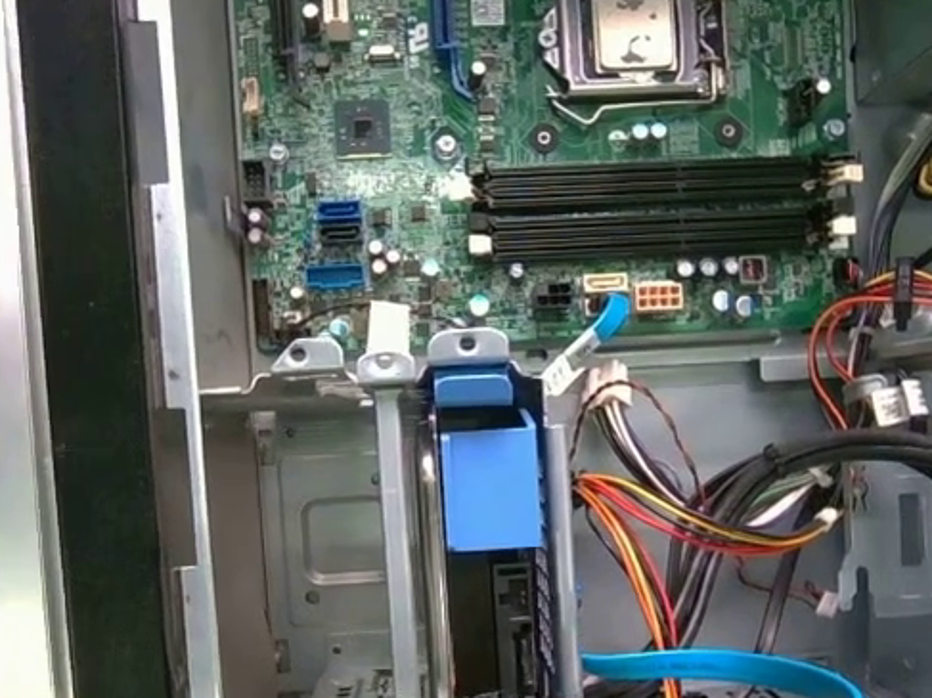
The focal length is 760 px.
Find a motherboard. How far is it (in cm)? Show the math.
Position in the image: (504, 153)
Edges: (244, 165), (856, 165)
Apparent span = 856 - 244 = 612 px
Physical span: about 23.9 cm
Distance from the camera = focal length * physical span / apparent span = 760 * 23.9 / 612 = 29.7 cm
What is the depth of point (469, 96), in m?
0.302
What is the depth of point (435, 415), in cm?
16.8
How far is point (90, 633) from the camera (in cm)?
14.7
